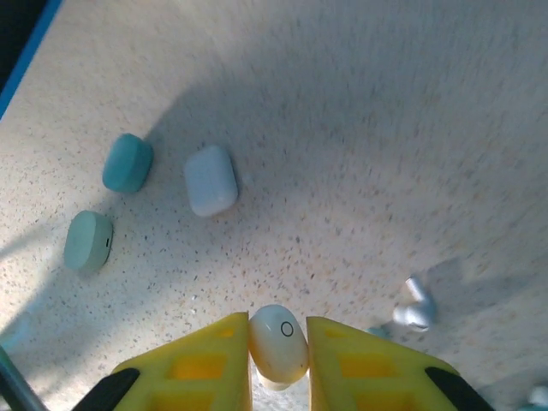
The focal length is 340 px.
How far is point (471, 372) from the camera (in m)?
0.19
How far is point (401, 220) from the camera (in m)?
0.23
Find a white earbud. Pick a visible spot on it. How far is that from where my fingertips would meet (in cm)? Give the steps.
Where the fingertips would meet: pixel (280, 333), depth ~ 9.3 cm
White earbud: pixel (278, 342), depth ~ 8.7 cm
Forward = object depth - fingertip depth = 8.7 - 9.3 = -0.6 cm
Right of the fingertips ~ 0.0 cm
Down from the fingertips ~ 0.0 cm
Distance = sqrt(forward**2 + right**2 + down**2) = sqrt((-0.6)**2 + 0.0**2 + 0.0**2) = 0.6 cm
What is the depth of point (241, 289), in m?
0.26
